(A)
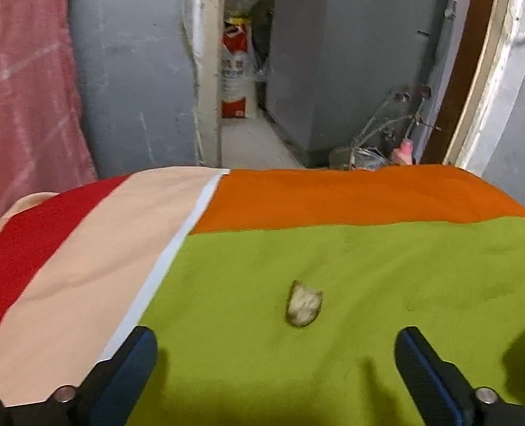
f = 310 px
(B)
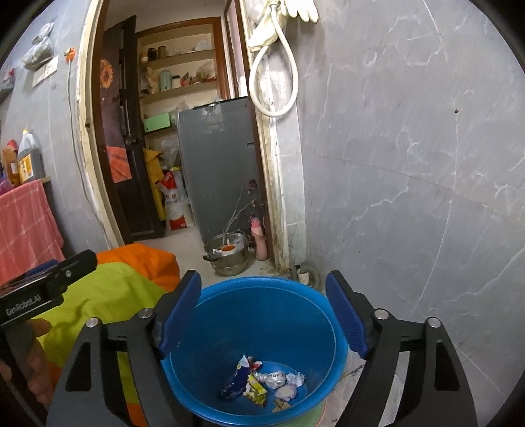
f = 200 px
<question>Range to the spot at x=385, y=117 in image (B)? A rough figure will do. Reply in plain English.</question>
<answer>Roughly 345 millimeters from the viewpoint.</answer>
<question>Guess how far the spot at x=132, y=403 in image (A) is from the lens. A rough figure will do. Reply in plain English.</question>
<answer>Looks like 80 millimeters.</answer>
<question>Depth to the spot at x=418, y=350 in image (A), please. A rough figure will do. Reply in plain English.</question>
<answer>Estimated at 84 millimeters.</answer>
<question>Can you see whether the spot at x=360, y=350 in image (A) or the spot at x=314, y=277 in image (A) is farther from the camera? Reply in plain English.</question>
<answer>The spot at x=314, y=277 in image (A), by depth.</answer>
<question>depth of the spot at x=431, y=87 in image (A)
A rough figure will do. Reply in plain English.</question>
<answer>922 millimeters from the camera.</answer>
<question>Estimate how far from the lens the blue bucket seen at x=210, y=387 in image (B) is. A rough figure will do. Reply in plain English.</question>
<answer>It's roughly 284 millimeters from the lens.</answer>
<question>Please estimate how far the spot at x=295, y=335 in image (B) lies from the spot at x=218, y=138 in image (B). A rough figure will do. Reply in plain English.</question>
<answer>Straight line: 991 millimeters.</answer>
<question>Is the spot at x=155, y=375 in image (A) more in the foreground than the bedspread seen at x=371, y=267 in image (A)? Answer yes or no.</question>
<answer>Yes.</answer>
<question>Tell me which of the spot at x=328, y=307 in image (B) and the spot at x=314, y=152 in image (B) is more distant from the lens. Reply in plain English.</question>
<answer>It's the spot at x=314, y=152 in image (B).</answer>
